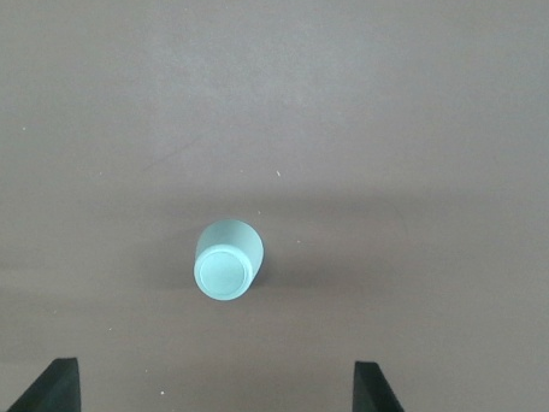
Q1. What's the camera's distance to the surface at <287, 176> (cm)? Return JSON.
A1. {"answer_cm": 51.7}

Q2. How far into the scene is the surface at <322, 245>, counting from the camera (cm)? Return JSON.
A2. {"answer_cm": 53.1}

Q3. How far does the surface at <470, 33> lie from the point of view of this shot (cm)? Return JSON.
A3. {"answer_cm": 49.5}

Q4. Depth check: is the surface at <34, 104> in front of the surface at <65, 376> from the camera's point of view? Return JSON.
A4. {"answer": false}

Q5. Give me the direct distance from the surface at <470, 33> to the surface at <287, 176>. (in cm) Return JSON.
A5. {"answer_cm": 24.4}

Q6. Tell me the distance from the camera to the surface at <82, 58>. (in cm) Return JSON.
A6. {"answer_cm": 49.3}

